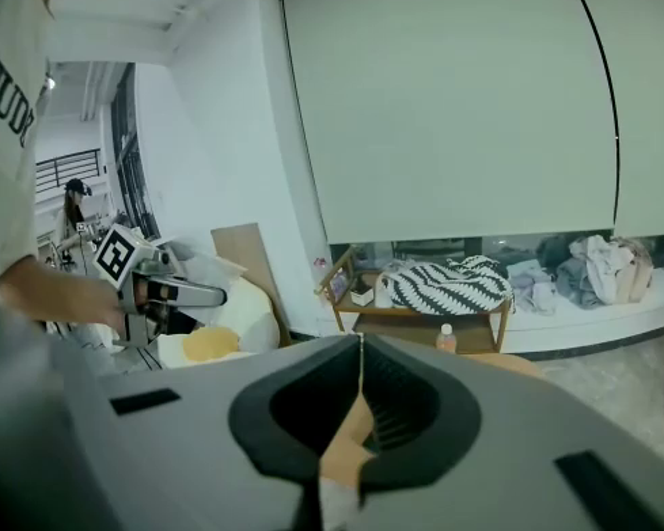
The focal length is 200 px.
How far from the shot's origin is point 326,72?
867 mm

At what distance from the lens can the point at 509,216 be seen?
0.769 m

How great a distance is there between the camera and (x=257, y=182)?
46.79 inches

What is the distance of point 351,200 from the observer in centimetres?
115.9

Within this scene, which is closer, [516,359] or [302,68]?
[516,359]

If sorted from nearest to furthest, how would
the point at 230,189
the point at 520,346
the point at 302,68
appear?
the point at 520,346 < the point at 302,68 < the point at 230,189

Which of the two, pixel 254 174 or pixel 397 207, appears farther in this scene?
pixel 254 174

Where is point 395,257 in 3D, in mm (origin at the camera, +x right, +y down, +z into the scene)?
(573, -67, 1789)

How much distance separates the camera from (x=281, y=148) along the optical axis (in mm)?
1022

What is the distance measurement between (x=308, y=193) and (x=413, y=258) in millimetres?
1051

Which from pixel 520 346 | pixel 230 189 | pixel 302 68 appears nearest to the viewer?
pixel 520 346

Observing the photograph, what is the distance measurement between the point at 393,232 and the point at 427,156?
0.457m

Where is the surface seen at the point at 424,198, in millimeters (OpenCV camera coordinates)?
(475, -342, 952)

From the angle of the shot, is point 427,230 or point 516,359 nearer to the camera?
point 516,359

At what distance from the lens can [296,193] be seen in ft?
3.763

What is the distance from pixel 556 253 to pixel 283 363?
1634 mm

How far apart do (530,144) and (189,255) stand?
9.703 feet

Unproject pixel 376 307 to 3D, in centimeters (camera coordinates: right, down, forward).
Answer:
(17.1, 16.7, 78.5)

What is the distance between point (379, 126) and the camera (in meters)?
0.891

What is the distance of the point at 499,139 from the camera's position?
64.2 centimetres

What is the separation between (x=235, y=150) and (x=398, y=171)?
1.038 m

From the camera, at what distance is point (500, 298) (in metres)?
0.549

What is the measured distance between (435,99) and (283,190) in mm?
935
